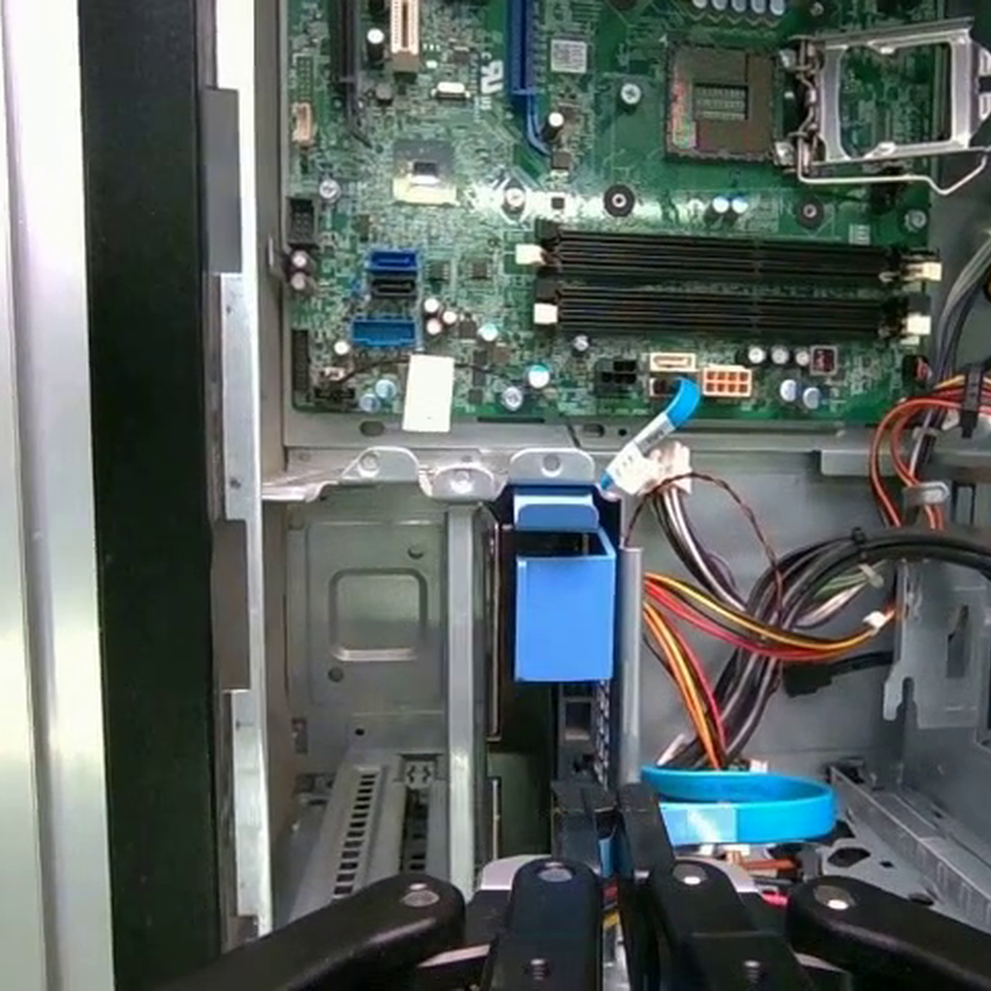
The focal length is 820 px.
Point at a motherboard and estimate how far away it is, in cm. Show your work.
Pixel: (544, 195)
Edges: (285, 211), (928, 211)
Apparent span = 928 − 285 = 643 px
True span ≈ 24.2 cm
Distance from the camera = focal length × true span / apparent span = 820 × 24.2 / 643 = 30.9 cm
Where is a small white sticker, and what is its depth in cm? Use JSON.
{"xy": [430, 382], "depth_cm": 24.2}
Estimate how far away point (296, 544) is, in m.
0.311
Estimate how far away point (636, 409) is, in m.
0.311
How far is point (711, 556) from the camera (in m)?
0.299
